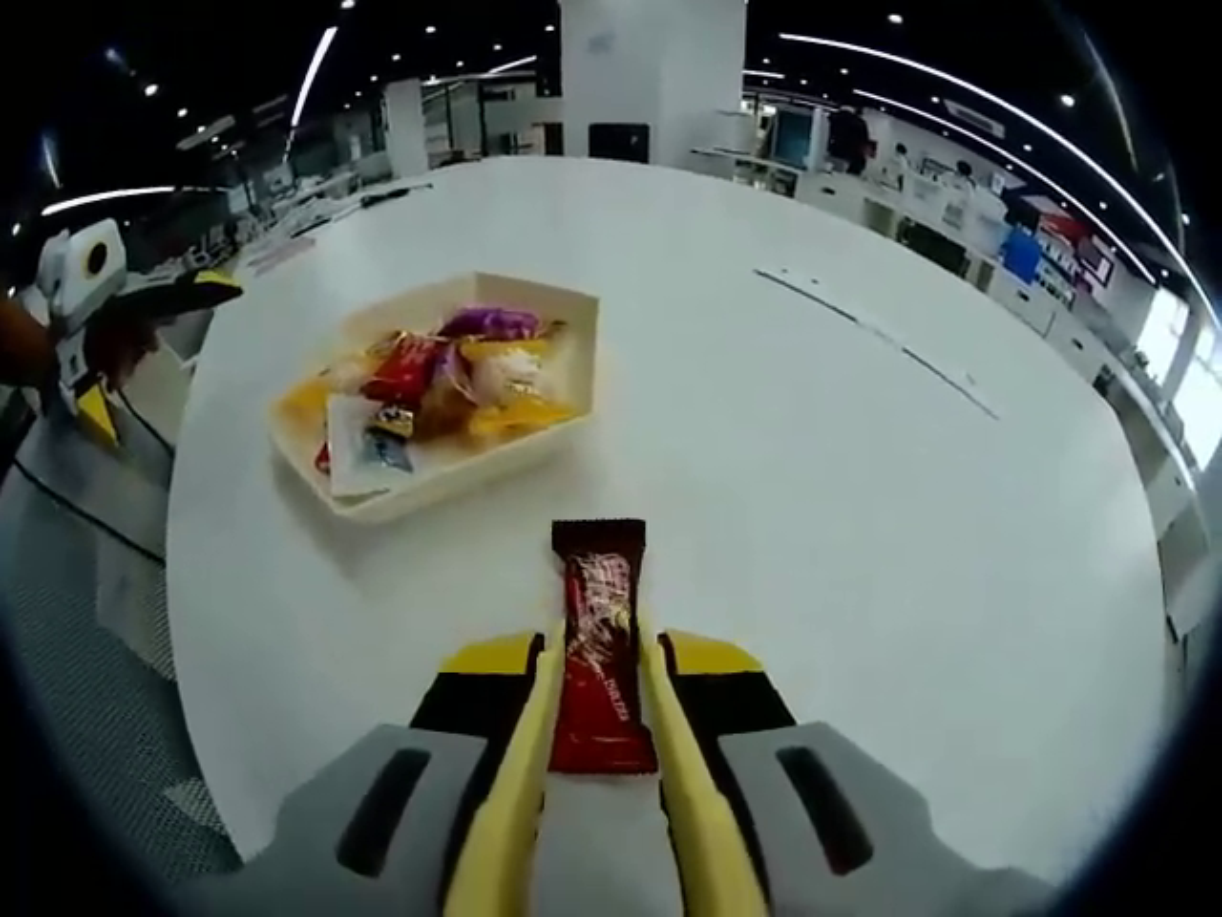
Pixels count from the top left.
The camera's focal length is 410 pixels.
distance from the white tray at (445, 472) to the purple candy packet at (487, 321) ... 5.2 inches
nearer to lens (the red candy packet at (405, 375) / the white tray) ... The white tray
